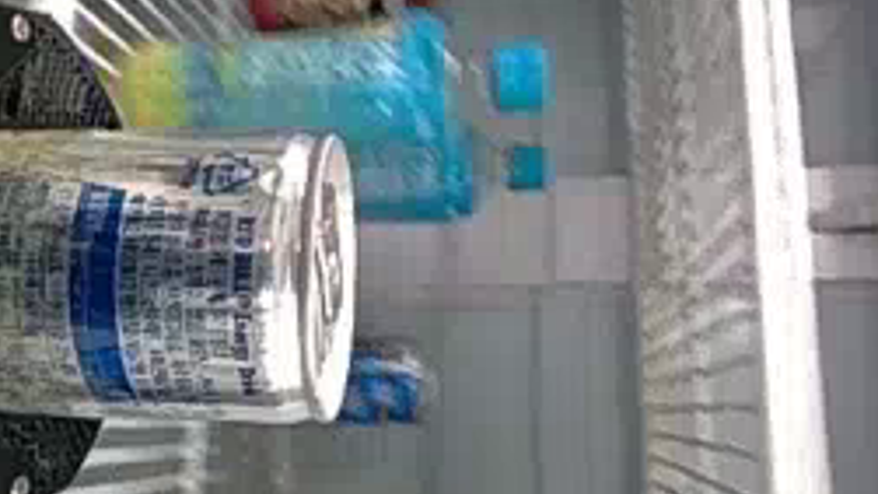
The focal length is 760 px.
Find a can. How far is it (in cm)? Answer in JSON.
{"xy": [54, 275], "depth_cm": 11.9}
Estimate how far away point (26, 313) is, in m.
0.119
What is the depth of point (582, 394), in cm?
57.8
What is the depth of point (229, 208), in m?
0.120
